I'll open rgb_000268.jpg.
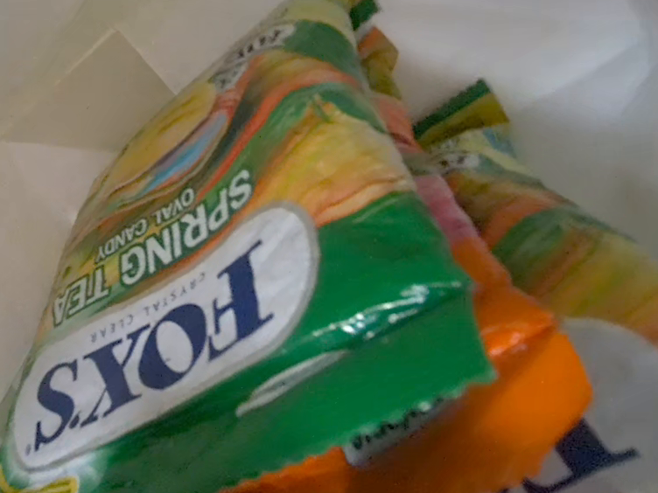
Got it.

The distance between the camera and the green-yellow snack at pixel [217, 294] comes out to 12 cm.
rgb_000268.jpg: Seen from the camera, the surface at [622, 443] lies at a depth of 13 cm.
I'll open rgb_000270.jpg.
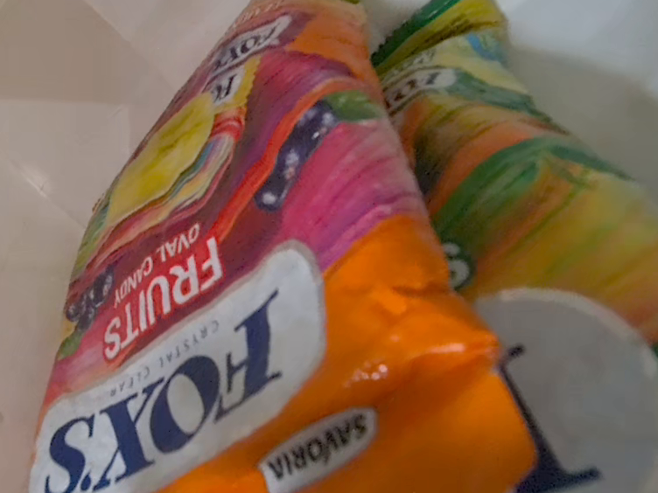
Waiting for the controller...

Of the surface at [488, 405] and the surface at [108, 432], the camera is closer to the surface at [488, 405].
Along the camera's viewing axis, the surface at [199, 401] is 12 cm out.
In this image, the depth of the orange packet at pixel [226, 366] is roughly 12 cm.
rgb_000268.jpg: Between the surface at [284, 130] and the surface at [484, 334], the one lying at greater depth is the surface at [284, 130].
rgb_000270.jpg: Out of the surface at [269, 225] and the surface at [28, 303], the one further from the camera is the surface at [28, 303].
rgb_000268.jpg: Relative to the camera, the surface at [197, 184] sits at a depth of 15 cm.
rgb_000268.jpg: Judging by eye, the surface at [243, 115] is 15 cm from the camera.
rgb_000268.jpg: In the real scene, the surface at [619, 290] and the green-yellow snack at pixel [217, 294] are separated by 8 cm, point to point.
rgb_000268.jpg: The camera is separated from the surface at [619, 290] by 15 cm.
